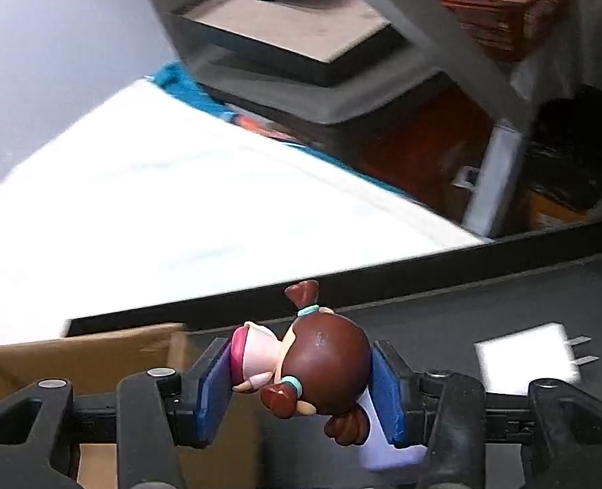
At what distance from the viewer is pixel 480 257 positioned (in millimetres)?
284

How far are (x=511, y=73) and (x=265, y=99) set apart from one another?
32.2 cm

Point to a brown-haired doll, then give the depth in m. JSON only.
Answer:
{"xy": [311, 367], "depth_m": 0.117}

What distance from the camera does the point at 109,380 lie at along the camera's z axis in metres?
0.26

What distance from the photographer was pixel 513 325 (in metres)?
0.27

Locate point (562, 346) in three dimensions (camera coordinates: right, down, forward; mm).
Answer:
(135, 54, 233)

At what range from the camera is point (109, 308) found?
0.40m

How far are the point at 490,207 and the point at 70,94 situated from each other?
4.611ft

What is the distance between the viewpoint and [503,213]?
0.67 metres

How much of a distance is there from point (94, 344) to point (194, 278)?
15.5cm

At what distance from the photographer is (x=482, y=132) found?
0.76 m

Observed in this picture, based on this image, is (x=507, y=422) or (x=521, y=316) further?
(x=521, y=316)

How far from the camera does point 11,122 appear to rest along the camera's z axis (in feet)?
4.68

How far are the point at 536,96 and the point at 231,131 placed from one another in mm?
418

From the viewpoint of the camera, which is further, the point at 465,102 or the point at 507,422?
the point at 465,102

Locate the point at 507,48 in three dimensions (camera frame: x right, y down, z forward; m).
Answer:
(0.227, -0.215, 0.491)

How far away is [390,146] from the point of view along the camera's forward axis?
65.4 centimetres
